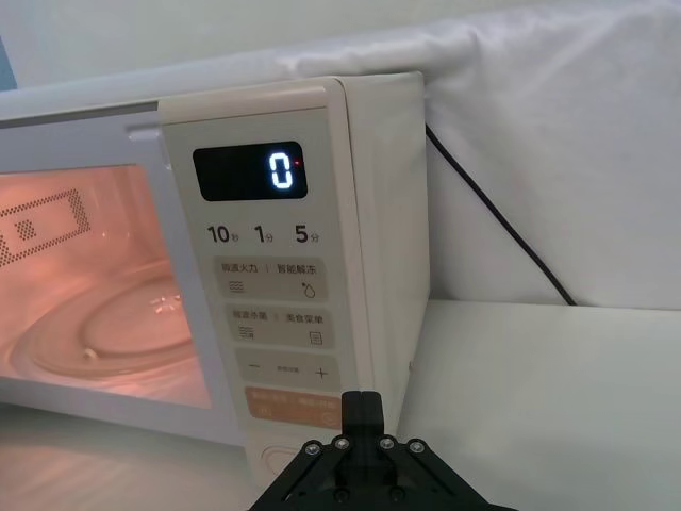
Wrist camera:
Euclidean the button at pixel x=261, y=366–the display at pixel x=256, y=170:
0.106 m
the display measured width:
0.023 m
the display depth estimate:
0.180 m
